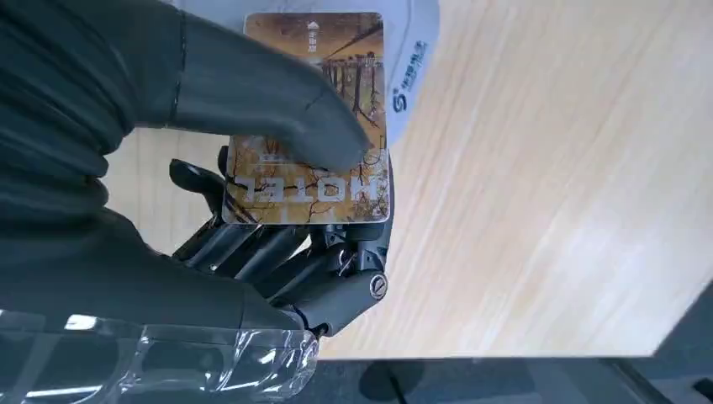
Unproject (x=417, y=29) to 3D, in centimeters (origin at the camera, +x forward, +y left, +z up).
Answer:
(17.8, -3.0, 8.6)

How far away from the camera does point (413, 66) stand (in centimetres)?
18.5

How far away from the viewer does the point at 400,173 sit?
248 mm

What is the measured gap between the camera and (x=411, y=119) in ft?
0.76

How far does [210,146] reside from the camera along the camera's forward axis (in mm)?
217

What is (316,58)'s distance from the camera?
13.6 cm

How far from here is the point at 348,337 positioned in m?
0.30

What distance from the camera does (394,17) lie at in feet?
0.57

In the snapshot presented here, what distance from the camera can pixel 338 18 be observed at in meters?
0.14

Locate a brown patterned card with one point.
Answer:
(314,180)

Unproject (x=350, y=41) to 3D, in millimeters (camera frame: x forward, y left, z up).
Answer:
(138, 2, 62)
